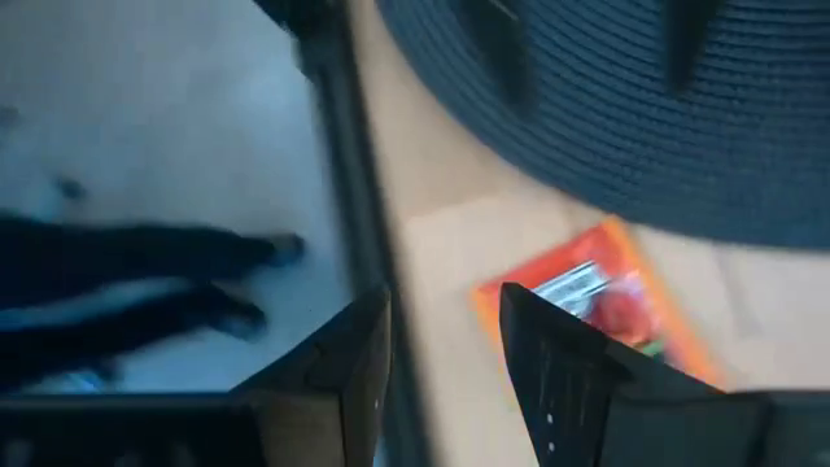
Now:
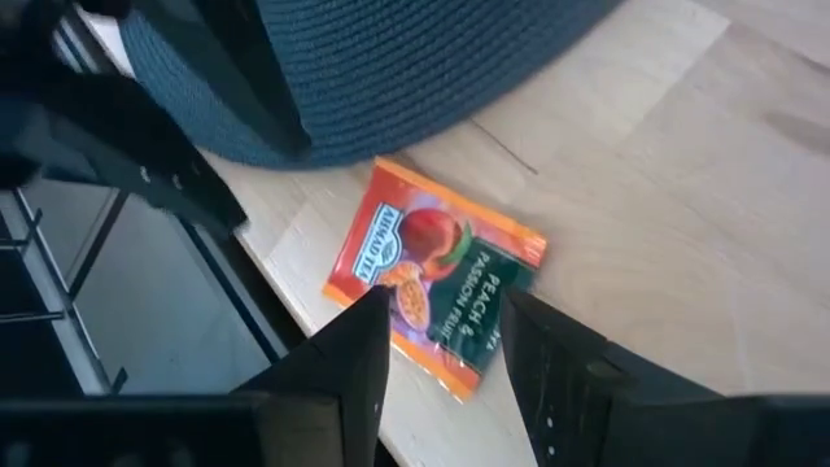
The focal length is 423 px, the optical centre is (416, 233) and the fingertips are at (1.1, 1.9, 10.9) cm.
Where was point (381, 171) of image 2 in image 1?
[606, 234]
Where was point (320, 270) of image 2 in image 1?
[471, 271]
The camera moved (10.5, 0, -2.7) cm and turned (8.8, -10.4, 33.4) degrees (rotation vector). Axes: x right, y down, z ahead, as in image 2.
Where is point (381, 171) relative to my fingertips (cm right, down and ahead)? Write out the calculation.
Match in image 1: (606, 234)
Lens distortion: small
Without the rotation = (606, 234) rotated by (-8.8, 10.4, -33.4) degrees = (685, 161)
Parallax in x = 685 - 381 = 304 px
Pixels from centre = 685 - 416 = 269 px
Depth = (focal length * move right - pixels from centre * move ahead) / parallax = (423 * 10.5 - 269 * (-2.7)) / 304 = (4441.5 - (-726.3)) / 304 = 5167.8 / 304 = 17.0 cm
Right of the camera = (x - centre x) * depth / focal length = (381 - 416) * 17.0 / 423 = -1.4 cm
Down from the camera = (y - centre y) * depth / focal length = (171 - 233) * 17.0 / 423 = -2.5 cm
Offset = (right, down, depth) - fingertips = (-1.4, -2.5, 17.0) - (1.1, 1.9, 10.9) = (-2.5, -4.4, 6.1) cm
Would the fingertips close on that exact spot? no
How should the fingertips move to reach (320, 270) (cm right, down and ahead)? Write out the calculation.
Match in image 1: (471, 271)
Lens distortion: small
Without the rotation = (471, 271) rotated by (-8.8, 10.4, -33.4) degrees = (582, 275)
Parallax in x = 582 - 320 = 262 px
Pixels from centre = 582 - 416 = 166 px
Depth = (focal length * move right - pixels from centre * move ahead) / parallax = (423 * 10.5 - 166 * (-2.7)) / 262 = (4441.5 - (-448.2)) / 262 = 4889.7 / 262 = 18.7 cm
Right of the camera = (x - centre x) * depth / focal length = (320 - 416) * 18.7 / 423 = -4.2 cm
Down from the camera = (y - centre y) * depth / focal length = (270 - 233) * 18.7 / 423 = 1.6 cm
Offset = (right, down, depth) - fingertips = (-4.2, 1.6, 18.7) - (1.1, 1.9, 10.9) = (-5.3, -0.3, 7.8) cm
Would the fingertips close on that exact spot? no
